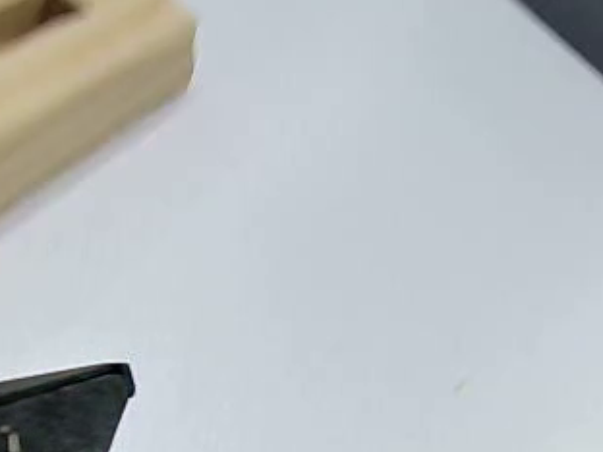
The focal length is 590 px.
farther object (point column 60, row 194 | point column 337, row 445)	point column 60, row 194
point column 29, row 136 camera distance (centimetres)	20.7
point column 20, row 344 depth from viewpoint (centimetres)	18.5
